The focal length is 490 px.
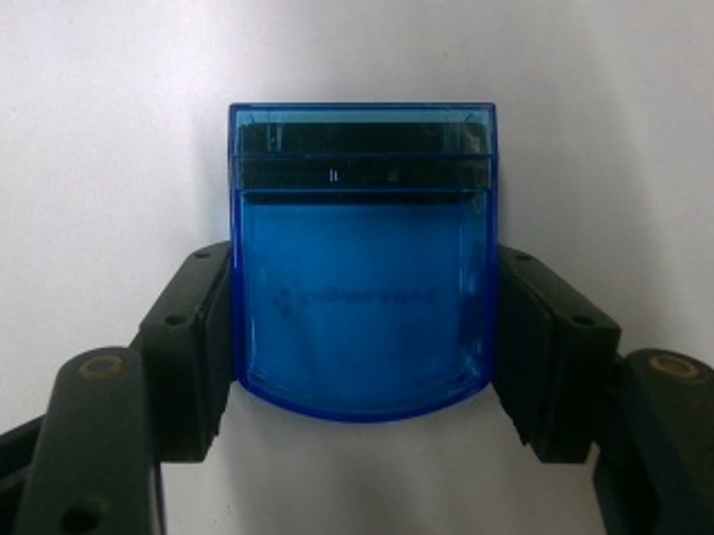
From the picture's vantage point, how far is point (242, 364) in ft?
0.28

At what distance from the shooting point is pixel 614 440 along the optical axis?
69mm

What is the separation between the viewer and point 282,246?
8.4 centimetres

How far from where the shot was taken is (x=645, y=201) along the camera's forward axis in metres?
0.12

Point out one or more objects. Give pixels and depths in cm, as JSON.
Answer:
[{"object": "small translucent blue plastic case", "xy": [362, 277], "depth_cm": 8.5}]

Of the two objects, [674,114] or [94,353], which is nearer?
[94,353]

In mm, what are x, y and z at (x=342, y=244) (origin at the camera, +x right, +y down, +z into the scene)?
(-3, -4, 84)

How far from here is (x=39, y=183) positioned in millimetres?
105

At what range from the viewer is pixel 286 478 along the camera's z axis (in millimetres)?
107

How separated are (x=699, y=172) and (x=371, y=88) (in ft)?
0.26

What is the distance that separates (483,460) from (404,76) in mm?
90

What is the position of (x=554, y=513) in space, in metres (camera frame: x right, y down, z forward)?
(0.044, 0.055, 0.112)

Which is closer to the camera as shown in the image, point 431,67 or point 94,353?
point 94,353

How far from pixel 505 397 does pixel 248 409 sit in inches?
2.17

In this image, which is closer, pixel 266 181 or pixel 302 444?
pixel 266 181

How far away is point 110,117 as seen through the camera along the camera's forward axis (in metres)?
0.11

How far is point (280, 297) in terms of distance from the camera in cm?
8.5

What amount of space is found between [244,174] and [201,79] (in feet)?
0.14
